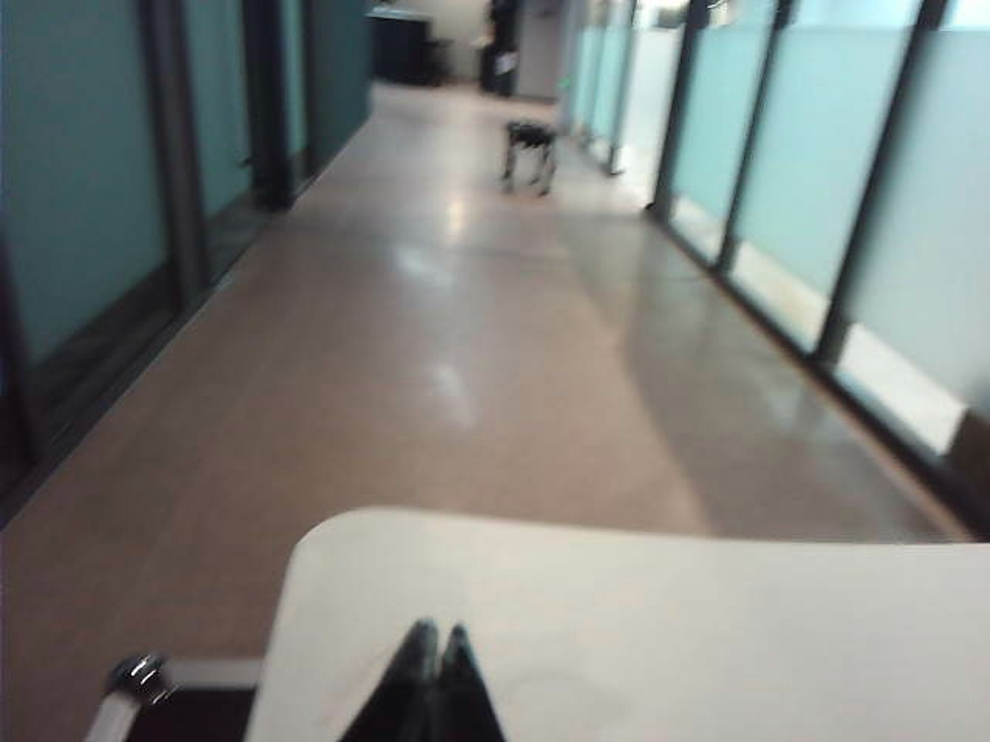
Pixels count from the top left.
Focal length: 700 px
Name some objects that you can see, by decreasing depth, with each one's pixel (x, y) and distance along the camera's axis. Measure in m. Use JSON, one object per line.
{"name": "black cabinet", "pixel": [402, 51], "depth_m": 7.092}
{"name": "black quadruped robot", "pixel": [525, 135], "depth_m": 4.888}

